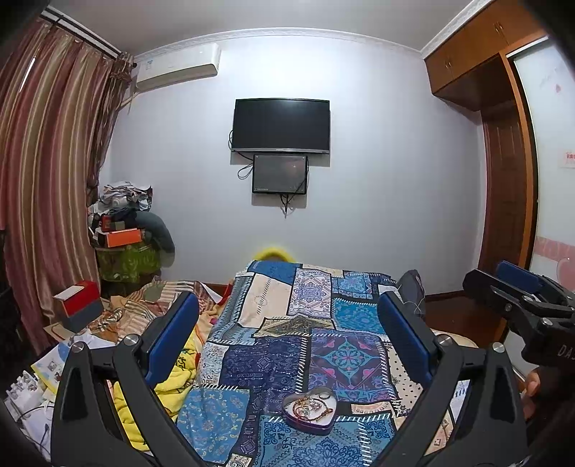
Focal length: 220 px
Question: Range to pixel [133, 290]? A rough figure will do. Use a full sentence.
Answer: Pixel [133, 290] sits 4 ft from the camera.

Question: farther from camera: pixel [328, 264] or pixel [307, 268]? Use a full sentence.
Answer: Out of pixel [328, 264] and pixel [307, 268], the one further from the camera is pixel [328, 264].

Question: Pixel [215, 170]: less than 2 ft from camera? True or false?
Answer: False.

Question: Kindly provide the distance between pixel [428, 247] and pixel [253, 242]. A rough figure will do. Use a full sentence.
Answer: The vector from pixel [428, 247] to pixel [253, 242] has a length of 5 ft.

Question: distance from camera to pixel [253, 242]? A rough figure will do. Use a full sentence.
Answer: The estimated depth of pixel [253, 242] from the camera is 6 ft.

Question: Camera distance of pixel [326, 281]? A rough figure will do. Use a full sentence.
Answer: The image puts pixel [326, 281] at a depth of 3 ft.

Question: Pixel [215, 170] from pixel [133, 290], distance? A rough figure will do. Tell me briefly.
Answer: Straight-line distance, pixel [215, 170] to pixel [133, 290]: 4 ft.

